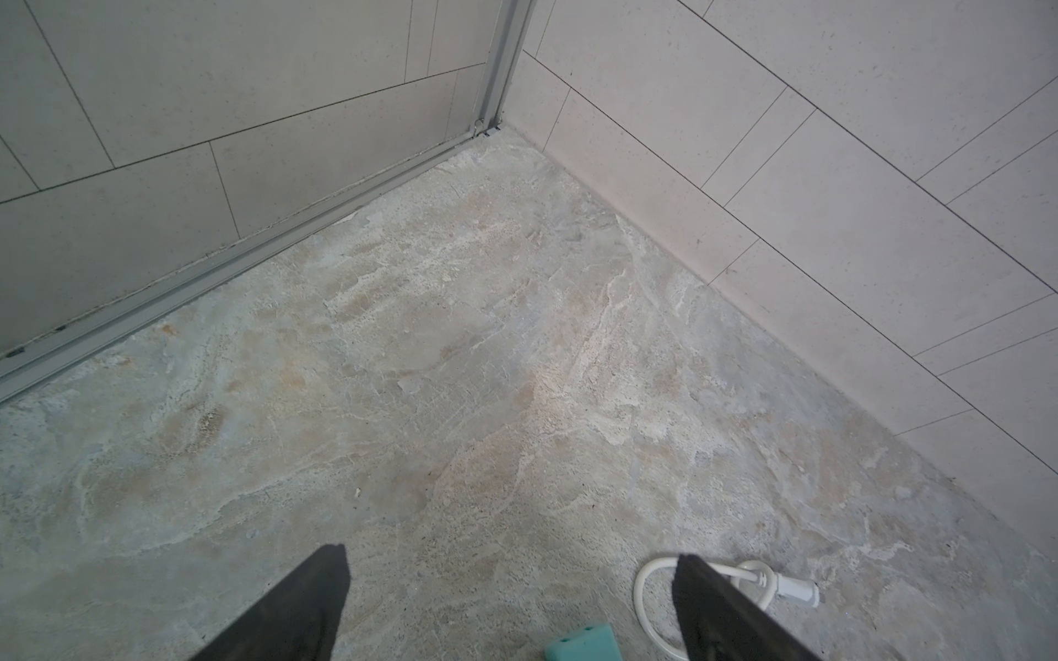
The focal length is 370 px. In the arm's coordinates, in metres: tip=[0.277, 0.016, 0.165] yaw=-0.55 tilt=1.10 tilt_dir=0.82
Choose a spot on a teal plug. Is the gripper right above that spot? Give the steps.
Teal plug: at (586, 639)
Going straight down, the gripper lands at: (406, 598)
Offset right in the picture ≈ 0.104 m
Offset up in the picture ≈ -0.021 m
Picture right, in the arm's axes = (cos(yaw), sin(yaw)) = (cos(-0.55), sin(-0.55)) = (0.853, -0.523)
Picture up, in the arm's axes = (-sin(yaw), cos(yaw)) = (0.523, 0.853)
Move = offset right × picture right + offset up × picture up = 0.104 × (0.853, -0.523) + (-0.021) × (0.523, 0.853) = (0.078, -0.072) m
Goal = tip + move = (0.277, 0.016) + (0.078, -0.072) = (0.355, -0.056) m
Length of the move = √(0.078² + (-0.072)²) = 0.106 m
Lined up (within 0.02 m)? 0.106 ≥ 0.02, so no
